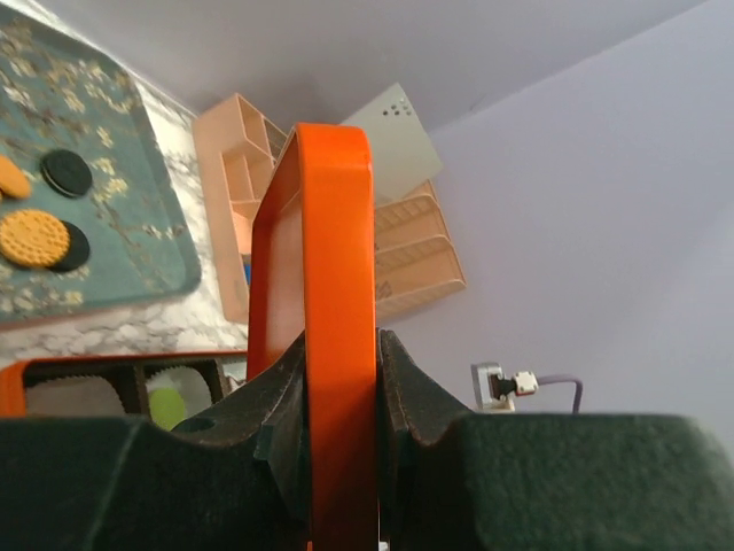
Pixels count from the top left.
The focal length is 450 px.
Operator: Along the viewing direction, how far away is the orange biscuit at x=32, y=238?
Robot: Roughly 36.0 centimeters.
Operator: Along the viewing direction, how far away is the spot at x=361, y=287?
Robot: Roughly 9.9 centimeters.
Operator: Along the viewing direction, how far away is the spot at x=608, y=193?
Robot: Roughly 77.8 centimeters.
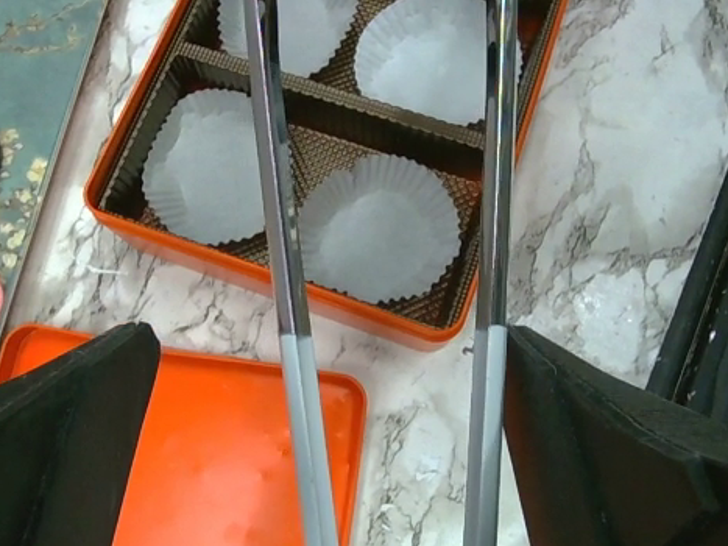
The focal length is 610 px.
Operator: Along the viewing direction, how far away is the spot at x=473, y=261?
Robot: Roughly 30.3 centimeters.
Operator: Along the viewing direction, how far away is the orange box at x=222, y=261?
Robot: Roughly 29.8 centimeters.
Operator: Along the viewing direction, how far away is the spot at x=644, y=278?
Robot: Roughly 34.7 centimeters.
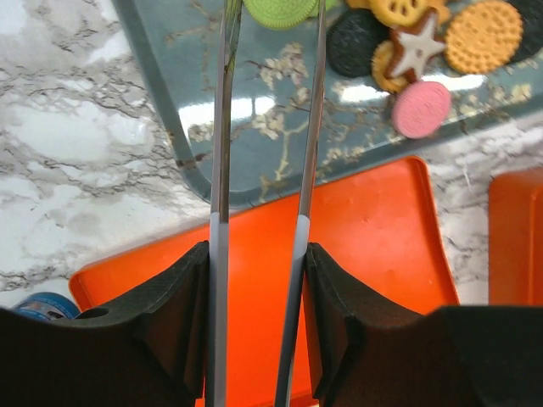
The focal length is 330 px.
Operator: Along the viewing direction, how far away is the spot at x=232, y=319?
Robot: Roughly 31.1 centimeters.
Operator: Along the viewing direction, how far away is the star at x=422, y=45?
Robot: Roughly 22.3 centimeters.
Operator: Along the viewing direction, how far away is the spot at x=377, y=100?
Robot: Roughly 26.3 centimeters.
